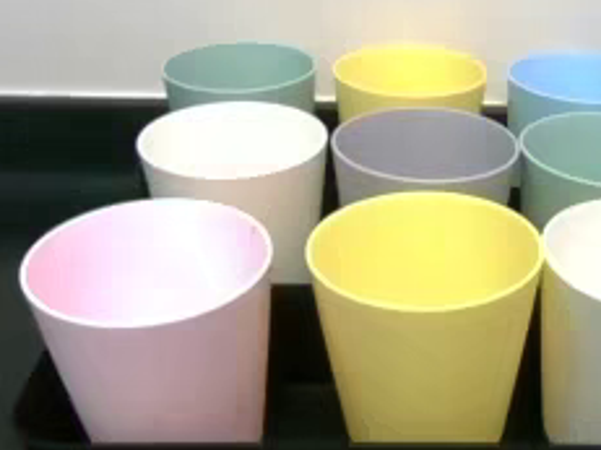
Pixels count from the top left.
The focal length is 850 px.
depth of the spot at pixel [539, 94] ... 407 mm.
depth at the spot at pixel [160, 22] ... 508 mm.
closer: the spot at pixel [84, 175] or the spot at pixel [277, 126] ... The spot at pixel [277, 126].
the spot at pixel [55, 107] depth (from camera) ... 532 mm.
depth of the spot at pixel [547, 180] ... 329 mm.
